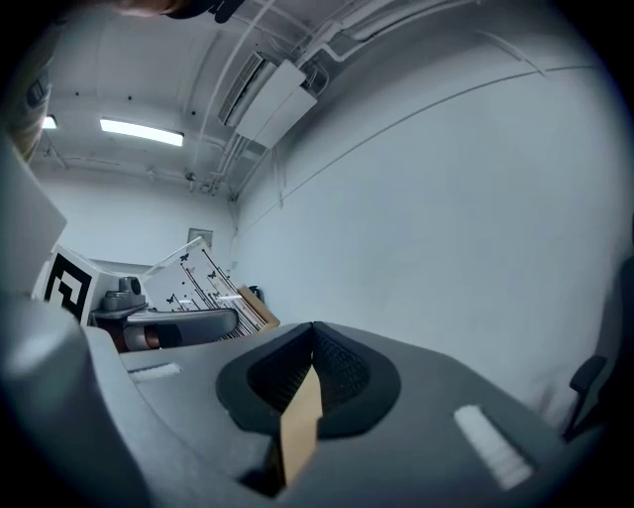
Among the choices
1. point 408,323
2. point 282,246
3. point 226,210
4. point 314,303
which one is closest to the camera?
point 408,323

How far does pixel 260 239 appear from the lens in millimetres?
1889

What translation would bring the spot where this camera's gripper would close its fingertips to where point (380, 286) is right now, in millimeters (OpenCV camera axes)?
(366, 152, 672)

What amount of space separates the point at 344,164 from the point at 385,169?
1.145 ft

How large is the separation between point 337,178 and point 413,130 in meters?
0.613

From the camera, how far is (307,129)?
145.6 cm

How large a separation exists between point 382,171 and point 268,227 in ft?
4.466

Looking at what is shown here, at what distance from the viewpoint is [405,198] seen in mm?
717

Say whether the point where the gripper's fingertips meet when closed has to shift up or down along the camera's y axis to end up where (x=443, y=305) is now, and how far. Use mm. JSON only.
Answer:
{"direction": "down", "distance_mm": 205}

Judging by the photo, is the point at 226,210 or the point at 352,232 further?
the point at 226,210

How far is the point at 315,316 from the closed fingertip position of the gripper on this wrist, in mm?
1084

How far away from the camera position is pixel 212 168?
2075mm

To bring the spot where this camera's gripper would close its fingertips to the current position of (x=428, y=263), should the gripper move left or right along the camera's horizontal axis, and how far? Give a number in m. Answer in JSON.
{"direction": "right", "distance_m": 0.546}

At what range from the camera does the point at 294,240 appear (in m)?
1.362

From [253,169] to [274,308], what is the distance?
2.044 meters

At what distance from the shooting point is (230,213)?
270.2 cm

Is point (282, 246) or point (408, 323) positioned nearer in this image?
point (408, 323)

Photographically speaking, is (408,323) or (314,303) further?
(314,303)

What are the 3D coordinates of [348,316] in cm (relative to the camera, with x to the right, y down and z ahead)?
(20.6, 42.5, 89.8)

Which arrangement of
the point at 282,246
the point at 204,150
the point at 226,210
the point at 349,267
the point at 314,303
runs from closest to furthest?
1. the point at 349,267
2. the point at 314,303
3. the point at 282,246
4. the point at 204,150
5. the point at 226,210

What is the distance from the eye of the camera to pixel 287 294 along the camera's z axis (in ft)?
4.464

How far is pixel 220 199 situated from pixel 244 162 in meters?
0.990

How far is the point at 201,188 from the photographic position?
2.253 m

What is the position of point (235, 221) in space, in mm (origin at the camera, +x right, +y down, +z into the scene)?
(-1599, -544, 2753)

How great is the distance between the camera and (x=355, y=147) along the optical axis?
97.4 cm

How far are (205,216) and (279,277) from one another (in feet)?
6.790

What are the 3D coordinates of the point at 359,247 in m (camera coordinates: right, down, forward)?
(0.265, -0.010, 0.900)
